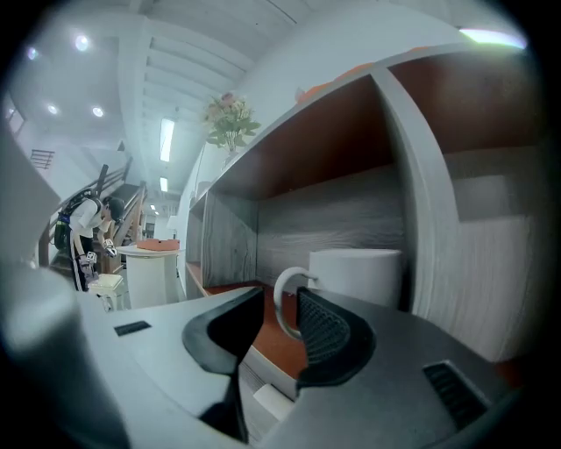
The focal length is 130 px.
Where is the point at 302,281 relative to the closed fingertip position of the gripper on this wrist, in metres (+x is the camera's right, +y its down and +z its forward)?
(0.047, 0.050, 0.118)

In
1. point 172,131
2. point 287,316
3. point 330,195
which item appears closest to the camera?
point 287,316

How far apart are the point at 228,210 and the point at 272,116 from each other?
325 mm

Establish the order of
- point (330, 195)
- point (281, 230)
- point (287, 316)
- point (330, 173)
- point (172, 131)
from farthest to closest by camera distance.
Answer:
1. point (172, 131)
2. point (281, 230)
3. point (330, 195)
4. point (330, 173)
5. point (287, 316)

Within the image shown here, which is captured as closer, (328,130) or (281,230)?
(328,130)

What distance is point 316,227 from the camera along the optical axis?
0.717ft

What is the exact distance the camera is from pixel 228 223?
289 mm

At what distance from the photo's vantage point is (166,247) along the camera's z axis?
0.80m

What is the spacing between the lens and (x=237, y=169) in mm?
182

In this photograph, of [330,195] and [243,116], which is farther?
[243,116]

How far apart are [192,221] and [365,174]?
588 mm

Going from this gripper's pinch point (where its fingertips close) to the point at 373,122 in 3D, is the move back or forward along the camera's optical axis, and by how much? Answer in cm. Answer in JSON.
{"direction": "back", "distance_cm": 2.4}

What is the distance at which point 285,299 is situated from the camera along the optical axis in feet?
0.69

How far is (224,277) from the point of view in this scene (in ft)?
0.89

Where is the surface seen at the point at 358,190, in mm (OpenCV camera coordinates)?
(113, -47, 172)

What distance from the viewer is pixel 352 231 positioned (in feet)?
0.57

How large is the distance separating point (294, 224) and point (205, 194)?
0.22 metres

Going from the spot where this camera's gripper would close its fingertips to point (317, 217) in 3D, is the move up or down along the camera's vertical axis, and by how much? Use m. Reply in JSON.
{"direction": "up", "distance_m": 0.063}

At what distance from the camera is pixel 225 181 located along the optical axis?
223 mm

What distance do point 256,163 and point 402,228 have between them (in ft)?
0.67

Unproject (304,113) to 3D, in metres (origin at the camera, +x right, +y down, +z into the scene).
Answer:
(0.019, -0.089, 0.088)

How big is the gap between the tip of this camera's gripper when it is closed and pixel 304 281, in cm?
13.5

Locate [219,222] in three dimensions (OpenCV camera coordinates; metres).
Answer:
(-0.134, -0.003, 0.275)

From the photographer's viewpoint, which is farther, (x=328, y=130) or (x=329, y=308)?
(x=328, y=130)

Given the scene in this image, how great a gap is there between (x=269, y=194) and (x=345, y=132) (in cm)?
20.3

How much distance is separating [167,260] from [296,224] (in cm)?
115.8

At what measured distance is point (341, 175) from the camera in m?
0.19
